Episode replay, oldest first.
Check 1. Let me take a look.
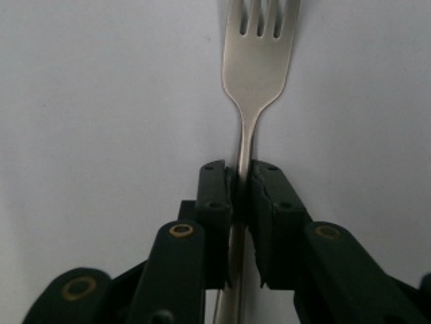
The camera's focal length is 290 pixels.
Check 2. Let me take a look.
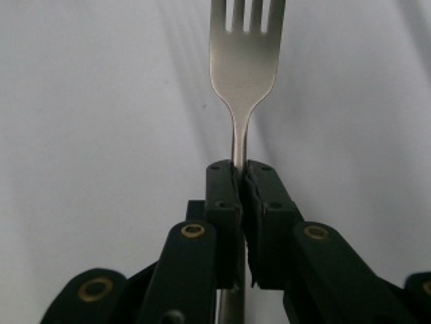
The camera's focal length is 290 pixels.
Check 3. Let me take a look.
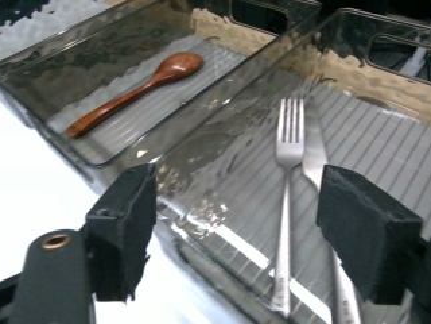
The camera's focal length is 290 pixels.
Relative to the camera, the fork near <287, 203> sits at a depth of 22.7 centimetres.
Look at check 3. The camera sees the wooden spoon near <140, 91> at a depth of 32.4 centimetres.
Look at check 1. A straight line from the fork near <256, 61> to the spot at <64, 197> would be 8.5 centimetres long.
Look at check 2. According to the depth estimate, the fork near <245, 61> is 8.2 centimetres from the camera.
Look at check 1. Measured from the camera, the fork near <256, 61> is 8.6 centimetres away.
